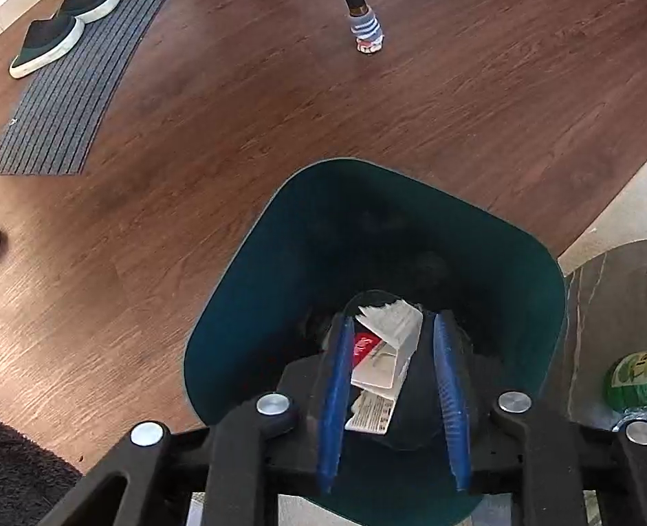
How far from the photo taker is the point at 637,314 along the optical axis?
1.172 feet

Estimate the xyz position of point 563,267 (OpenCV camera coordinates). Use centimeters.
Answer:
(32.9, 1.3, 51.7)

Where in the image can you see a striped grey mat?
[77,87]

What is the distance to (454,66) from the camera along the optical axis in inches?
25.73

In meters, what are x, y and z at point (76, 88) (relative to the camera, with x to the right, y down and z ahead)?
(-0.603, -0.381, 0.814)

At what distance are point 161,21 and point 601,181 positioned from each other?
98.8 centimetres

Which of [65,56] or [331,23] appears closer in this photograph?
[331,23]

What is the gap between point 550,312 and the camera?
0.256 meters

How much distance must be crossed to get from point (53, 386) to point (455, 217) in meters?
0.693

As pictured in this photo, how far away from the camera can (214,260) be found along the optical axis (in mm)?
613

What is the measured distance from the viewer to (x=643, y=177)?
0.529 m

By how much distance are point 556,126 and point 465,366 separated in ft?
2.133

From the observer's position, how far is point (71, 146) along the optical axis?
2.469 feet

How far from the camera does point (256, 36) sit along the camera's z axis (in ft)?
2.476

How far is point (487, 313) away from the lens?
0.402 metres

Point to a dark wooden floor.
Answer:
[531, 80]

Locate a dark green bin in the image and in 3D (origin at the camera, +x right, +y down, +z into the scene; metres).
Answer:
(271, 300), at (-0.046, 0.033, 0.371)

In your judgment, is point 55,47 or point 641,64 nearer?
point 641,64

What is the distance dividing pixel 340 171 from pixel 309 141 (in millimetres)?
364

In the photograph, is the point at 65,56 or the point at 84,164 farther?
the point at 65,56
